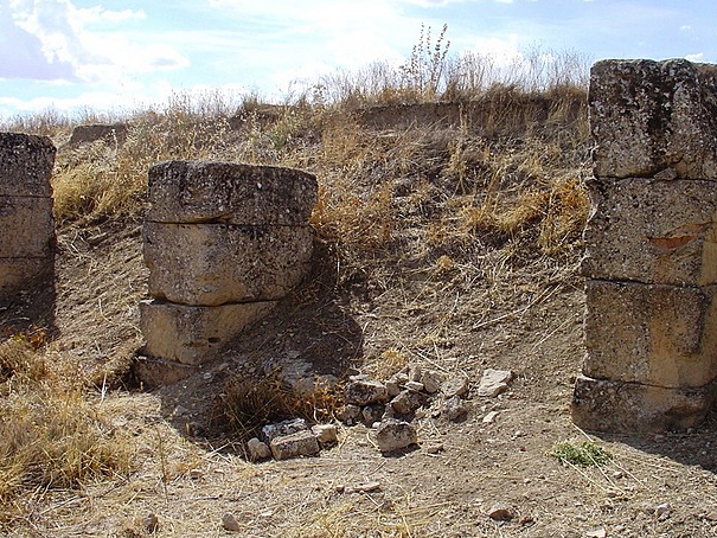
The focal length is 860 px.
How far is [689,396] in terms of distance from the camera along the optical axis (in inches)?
176

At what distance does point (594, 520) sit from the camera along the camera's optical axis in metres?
3.61

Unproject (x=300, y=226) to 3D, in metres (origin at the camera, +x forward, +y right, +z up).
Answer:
(6.76, -0.45, 0.33)

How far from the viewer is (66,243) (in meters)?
8.89

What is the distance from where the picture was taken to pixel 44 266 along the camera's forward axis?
28.3 ft

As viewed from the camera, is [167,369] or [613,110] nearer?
[613,110]

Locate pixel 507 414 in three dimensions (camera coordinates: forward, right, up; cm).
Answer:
(491, 86, -83)

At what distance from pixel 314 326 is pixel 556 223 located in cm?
195

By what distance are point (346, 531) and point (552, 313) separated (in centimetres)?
254

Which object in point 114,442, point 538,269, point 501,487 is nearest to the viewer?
point 501,487

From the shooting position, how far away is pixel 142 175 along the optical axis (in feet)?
31.2

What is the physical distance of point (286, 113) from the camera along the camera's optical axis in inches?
411

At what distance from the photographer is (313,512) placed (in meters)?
3.98

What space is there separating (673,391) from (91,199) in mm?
6908

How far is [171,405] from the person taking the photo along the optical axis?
19.0 feet

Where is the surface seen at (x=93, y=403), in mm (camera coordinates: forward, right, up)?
(6041, -1830, -929)

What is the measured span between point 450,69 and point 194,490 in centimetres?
657

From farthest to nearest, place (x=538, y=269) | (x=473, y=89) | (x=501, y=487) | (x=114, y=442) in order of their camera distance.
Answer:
(x=473, y=89)
(x=538, y=269)
(x=114, y=442)
(x=501, y=487)

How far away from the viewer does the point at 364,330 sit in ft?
20.1

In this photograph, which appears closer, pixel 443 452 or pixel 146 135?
pixel 443 452

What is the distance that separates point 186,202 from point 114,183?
140 inches

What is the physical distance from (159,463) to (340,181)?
3.62 meters
